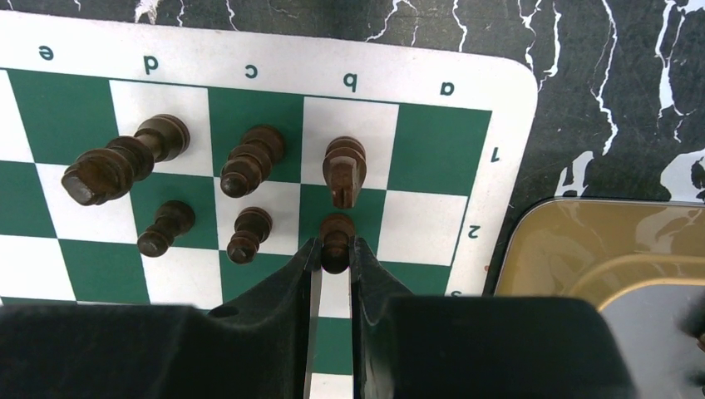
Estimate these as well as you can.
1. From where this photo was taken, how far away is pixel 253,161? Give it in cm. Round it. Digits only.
12
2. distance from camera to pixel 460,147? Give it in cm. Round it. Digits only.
15
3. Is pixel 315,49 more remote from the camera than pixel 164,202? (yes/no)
No.
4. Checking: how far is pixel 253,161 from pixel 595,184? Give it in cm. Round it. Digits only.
15
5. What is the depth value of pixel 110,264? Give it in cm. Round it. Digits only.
17
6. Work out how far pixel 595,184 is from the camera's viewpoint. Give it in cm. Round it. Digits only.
16
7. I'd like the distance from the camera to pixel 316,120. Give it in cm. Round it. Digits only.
14
